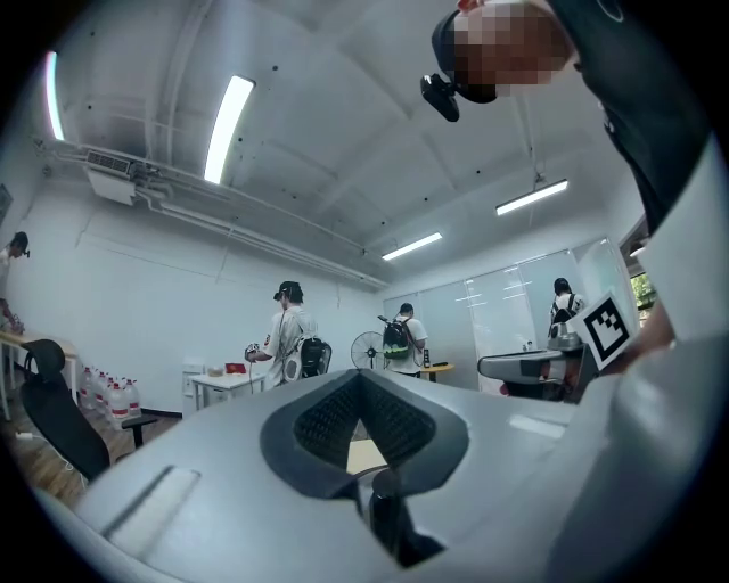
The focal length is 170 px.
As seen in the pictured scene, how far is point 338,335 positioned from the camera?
380.9 cm

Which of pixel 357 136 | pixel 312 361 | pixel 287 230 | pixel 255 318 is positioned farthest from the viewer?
pixel 287 230

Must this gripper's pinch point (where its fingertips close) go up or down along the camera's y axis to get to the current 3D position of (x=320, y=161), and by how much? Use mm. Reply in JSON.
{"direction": "up", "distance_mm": 2114}

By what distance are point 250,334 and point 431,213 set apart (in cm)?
403.9

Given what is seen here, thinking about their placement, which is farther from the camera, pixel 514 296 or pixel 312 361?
pixel 514 296

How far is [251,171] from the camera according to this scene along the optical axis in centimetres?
221.5

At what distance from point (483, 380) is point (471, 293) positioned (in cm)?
185.2

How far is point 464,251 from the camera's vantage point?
11.915 ft

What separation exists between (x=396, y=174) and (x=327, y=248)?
229.8 cm

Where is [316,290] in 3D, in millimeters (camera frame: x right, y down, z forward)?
(-1007, 38, 3687)

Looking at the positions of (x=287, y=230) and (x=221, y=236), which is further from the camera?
(x=287, y=230)

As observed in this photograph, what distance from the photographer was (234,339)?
225.2 centimetres

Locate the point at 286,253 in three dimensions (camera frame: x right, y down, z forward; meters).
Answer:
(-1.355, -0.646, 2.903)

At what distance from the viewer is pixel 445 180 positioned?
104.08 inches

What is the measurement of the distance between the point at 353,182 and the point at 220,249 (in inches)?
100.49

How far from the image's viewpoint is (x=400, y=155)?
230.3cm

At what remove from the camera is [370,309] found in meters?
4.837

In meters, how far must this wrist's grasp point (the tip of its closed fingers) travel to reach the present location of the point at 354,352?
3.388

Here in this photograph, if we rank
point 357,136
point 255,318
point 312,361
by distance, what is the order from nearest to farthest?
point 312,361 → point 357,136 → point 255,318

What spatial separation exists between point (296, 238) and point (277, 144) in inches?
75.95

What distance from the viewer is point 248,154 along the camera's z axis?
1919 mm

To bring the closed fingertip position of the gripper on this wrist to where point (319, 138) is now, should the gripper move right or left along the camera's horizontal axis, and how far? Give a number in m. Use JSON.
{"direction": "left", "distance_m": 0.620}

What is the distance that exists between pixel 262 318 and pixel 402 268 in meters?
3.685

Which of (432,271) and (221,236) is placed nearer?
(221,236)

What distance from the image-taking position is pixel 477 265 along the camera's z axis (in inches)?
132.40

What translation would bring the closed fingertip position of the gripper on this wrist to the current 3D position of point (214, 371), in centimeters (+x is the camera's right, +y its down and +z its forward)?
(-174.6, 92.5, 142.8)

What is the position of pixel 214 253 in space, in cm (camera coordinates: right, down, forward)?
(-243.8, -59.6, 230.0)
